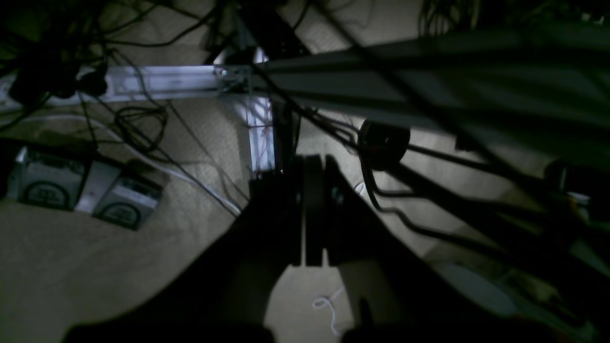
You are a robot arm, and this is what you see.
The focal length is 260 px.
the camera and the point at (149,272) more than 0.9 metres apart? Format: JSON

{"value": false}

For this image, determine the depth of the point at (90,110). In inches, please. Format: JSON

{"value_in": 18.8}

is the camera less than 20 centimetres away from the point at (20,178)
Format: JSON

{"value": false}

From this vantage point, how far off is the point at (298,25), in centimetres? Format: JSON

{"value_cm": 65.7}

